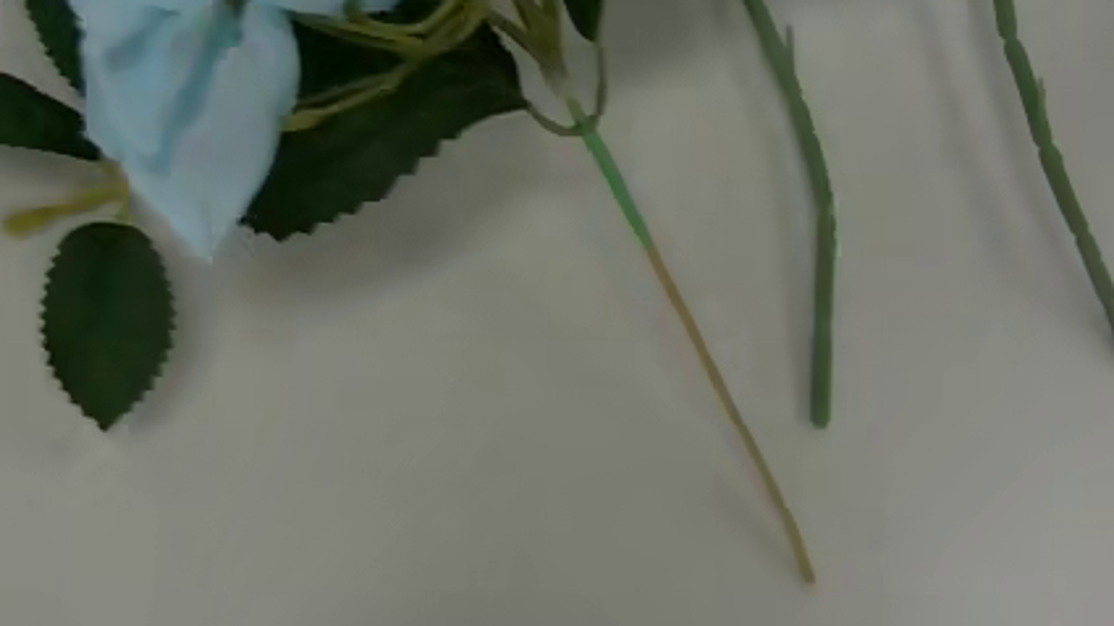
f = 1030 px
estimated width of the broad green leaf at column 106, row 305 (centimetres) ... 2.8
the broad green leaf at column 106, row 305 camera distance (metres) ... 0.231
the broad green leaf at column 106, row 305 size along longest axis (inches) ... 1.8
